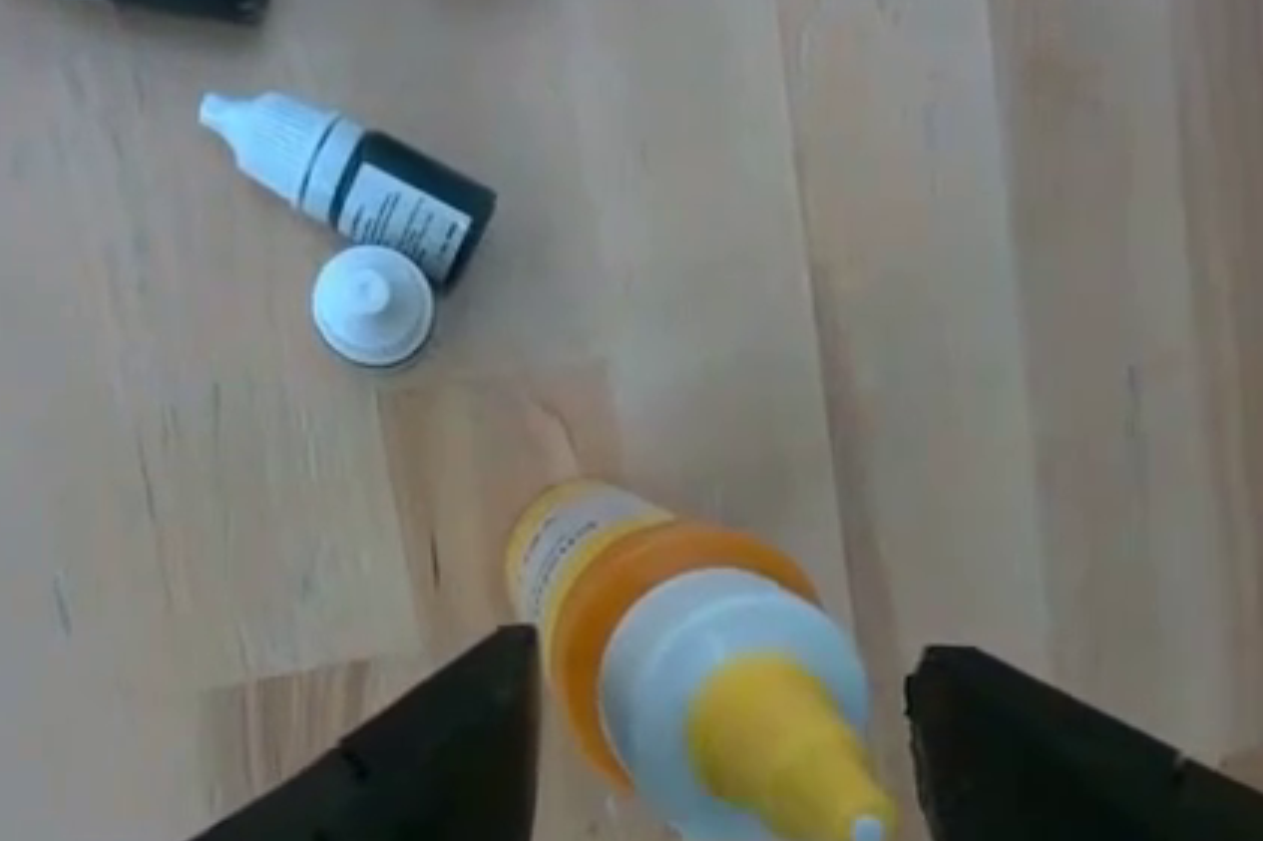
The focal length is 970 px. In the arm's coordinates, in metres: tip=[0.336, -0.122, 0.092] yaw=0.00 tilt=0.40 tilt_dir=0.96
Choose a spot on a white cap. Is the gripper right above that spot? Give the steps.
White cap: pixel (372, 285)
Spot straight below the gripper: (738, 675)
Gap right in the picture ~ -0.042 m
Gap up in the picture ~ 0.050 m
Picture right, in the arm's axes = (cos(yaw), sin(yaw)) = (cos(0.00), sin(0.00)) = (1.000, 0.000)
Picture up, in the arm's axes = (-sin(yaw), cos(yaw)) = (0.000, 1.000)
Move = gap right * picture right + gap up * picture up = -0.042 * (1.000, 0.000) + 0.050 * (0.000, 1.000) = (-0.042, 0.050) m
Target = tip + move = (0.336, -0.122) + (-0.042, 0.050) = (0.294, -0.072) m
Distance to move = sqrt((-0.042)**2 + 0.050**2) = 0.065 m
Lined up (within 0.02 m)? 0.065 >= 0.02, so no
